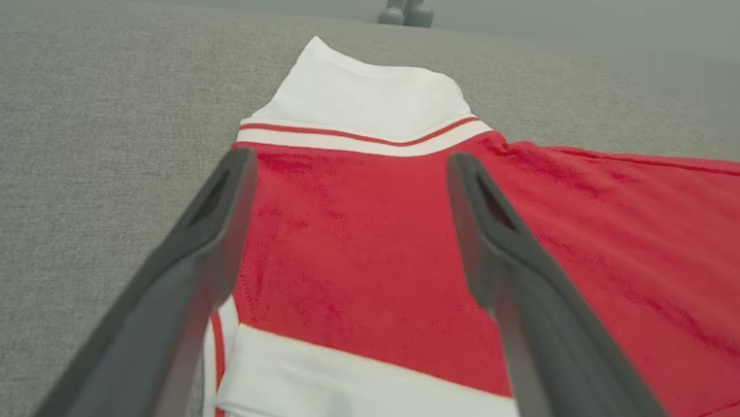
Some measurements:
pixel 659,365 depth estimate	230 mm.
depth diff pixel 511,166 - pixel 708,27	-614 mm.
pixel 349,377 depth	182 mm.
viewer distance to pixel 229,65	298 mm.
